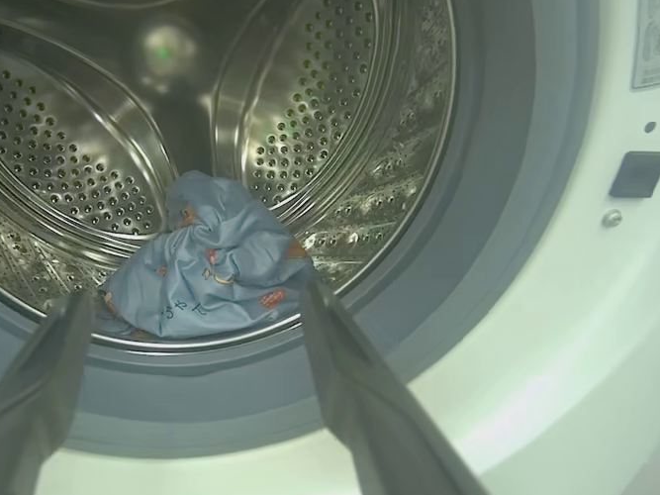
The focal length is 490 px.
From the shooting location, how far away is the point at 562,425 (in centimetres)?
30.7

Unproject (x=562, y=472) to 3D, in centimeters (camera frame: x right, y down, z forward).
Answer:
(14.1, 14.0, 33.6)

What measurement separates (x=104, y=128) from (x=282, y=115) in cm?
19.7

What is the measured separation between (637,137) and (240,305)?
0.232 m

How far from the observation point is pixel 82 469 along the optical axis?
0.245m

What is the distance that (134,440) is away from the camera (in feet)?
0.807

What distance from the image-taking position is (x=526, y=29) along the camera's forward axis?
0.202 m

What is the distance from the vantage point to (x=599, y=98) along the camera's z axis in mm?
227

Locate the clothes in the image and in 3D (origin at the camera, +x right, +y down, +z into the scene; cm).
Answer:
[210,274], at (-8.0, 1.9, 32.2)

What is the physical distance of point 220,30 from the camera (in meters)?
0.479

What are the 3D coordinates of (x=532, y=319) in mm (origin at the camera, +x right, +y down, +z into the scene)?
(103, 38, 282)

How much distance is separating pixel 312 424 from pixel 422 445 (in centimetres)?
22.4

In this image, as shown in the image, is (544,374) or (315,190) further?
(315,190)

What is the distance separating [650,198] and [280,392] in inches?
8.02

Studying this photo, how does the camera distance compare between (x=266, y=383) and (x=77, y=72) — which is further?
(x=77, y=72)

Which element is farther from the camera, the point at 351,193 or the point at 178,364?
the point at 351,193

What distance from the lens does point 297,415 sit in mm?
273

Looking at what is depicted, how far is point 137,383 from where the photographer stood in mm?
269
